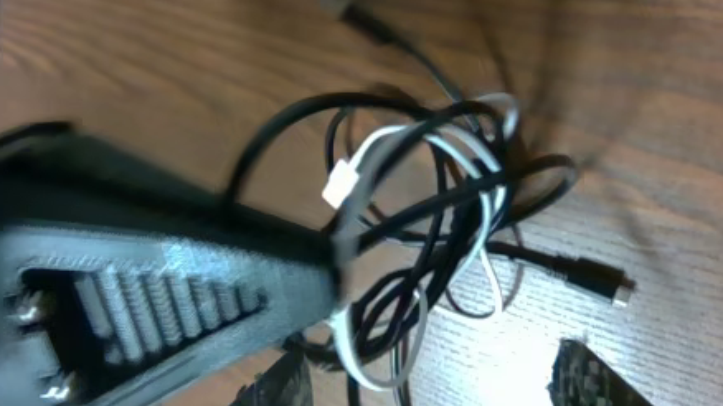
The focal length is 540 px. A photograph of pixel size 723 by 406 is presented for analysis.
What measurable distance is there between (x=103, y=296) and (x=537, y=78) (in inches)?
7.28

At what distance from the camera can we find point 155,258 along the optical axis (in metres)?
0.12

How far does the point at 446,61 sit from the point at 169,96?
20.2cm

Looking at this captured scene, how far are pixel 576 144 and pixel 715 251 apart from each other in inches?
2.75

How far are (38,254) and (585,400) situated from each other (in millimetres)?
107

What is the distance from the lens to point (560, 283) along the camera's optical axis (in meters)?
0.24

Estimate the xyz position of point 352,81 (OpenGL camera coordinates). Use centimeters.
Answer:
(-0.4, 6.3, -28.3)

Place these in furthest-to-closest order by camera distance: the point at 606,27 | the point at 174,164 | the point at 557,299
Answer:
1. the point at 174,164
2. the point at 557,299
3. the point at 606,27

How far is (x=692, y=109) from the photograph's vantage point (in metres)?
0.20

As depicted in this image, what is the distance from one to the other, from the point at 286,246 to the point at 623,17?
0.17 m

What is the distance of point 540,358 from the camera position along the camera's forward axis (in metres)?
0.25

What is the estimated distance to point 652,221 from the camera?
0.687 feet

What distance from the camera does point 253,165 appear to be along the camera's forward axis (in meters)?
0.33

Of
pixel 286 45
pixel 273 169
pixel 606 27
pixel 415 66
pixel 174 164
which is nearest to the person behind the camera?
pixel 606 27

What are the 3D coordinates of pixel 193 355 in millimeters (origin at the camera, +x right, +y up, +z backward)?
(-37, -35, -126)

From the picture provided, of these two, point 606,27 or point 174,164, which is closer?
point 606,27

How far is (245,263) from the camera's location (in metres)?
0.12

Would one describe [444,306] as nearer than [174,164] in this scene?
Yes

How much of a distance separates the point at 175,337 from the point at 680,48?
199 millimetres

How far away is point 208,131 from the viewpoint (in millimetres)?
351

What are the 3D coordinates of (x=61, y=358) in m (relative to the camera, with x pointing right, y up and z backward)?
(-0.064, -0.034, -0.123)

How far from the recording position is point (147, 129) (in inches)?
15.23

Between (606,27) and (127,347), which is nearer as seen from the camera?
(127,347)
